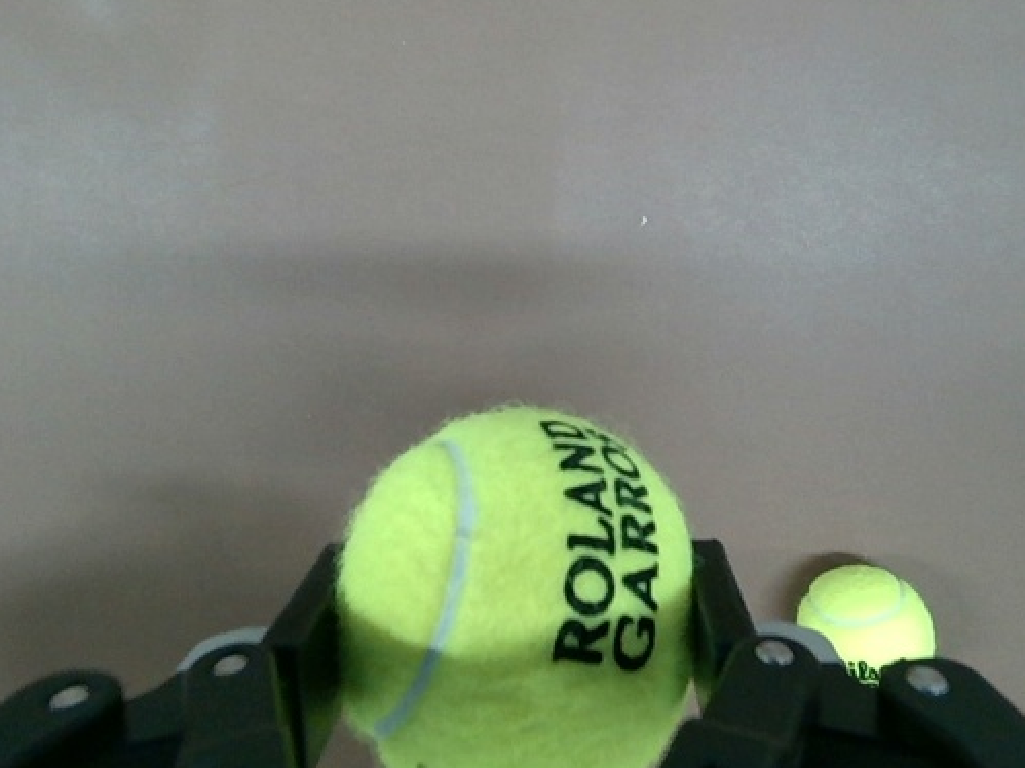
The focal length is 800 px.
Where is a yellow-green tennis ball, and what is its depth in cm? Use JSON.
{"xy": [514, 569], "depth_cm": 11.7}
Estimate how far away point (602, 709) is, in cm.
11.7
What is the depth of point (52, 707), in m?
0.100
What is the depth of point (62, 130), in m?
0.475
